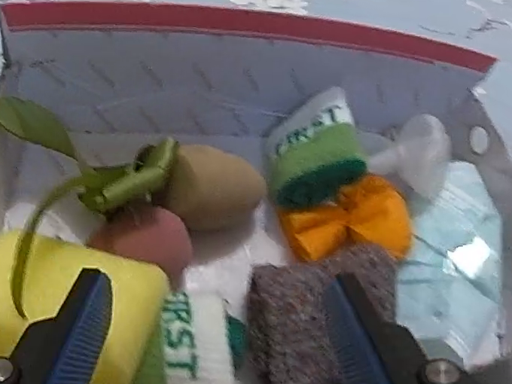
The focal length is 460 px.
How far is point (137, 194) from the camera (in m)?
0.18
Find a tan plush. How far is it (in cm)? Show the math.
Location: (219, 186)
Endpoints: (196, 233), (229, 154)
Size in pixels = √((229 − 196)² + (233 − 154)²) = 86 px
Physical size ≈ 4.1 cm
Distance from the camera = focal length × physical size / size in pixels = 460 × 4.1 / 86 = 21.9 cm
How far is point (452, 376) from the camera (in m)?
0.07
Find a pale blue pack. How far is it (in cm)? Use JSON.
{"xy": [452, 250], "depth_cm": 21.2}
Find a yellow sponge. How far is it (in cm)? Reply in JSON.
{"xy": [31, 303], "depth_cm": 13.4}
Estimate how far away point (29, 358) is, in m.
0.08
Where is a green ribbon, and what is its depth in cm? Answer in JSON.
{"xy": [121, 186], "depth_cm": 17.8}
